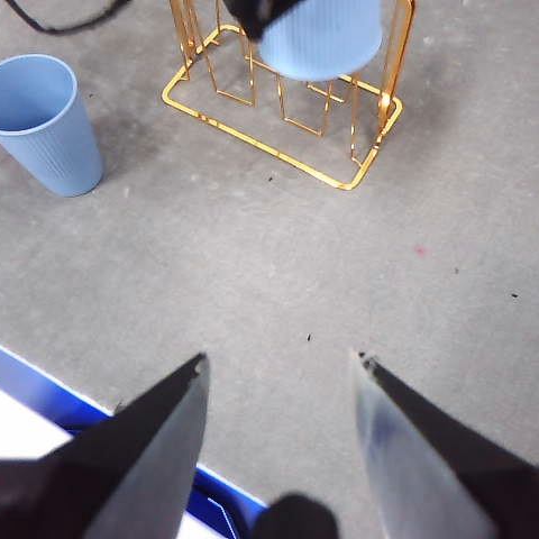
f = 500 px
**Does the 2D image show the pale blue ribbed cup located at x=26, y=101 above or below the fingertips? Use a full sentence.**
In the 2D image, the pale blue ribbed cup located at x=26, y=101 is above the fingertips.

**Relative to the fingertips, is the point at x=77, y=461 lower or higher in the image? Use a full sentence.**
In the image, the point at x=77, y=461 appears lower than the fingertips.

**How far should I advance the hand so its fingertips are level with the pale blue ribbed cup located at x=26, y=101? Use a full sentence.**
Along where the gripper points, the separation between its tips and the pale blue ribbed cup located at x=26, y=101 is 14 in.

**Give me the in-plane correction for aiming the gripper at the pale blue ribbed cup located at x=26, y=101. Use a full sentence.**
The end effector points straight at the pale blue ribbed cup located at x=26, y=101 after shifting 9 in to the left and 2 in up.

